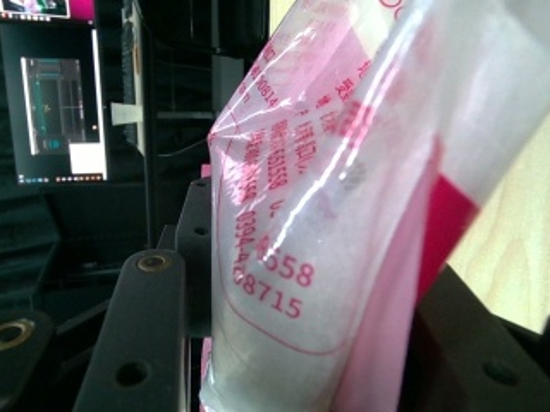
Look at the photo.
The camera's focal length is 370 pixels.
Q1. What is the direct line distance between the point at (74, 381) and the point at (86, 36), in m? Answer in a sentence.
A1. As the crow flies, the point at (74, 381) to the point at (86, 36) is 2.405 m.

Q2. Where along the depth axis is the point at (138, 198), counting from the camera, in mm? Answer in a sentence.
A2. Seen from the camera, the point at (138, 198) lies at a depth of 2328 mm.

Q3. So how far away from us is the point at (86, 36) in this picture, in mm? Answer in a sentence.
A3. The estimated depth of the point at (86, 36) from the camera is 2002 mm.

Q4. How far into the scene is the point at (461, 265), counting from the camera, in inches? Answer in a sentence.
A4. The point at (461, 265) lies at roughly 9.9 in from the camera.

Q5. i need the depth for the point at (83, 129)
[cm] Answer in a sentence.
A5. The camera is separated from the point at (83, 129) by 208.6 cm.

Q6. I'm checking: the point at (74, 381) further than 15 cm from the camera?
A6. No

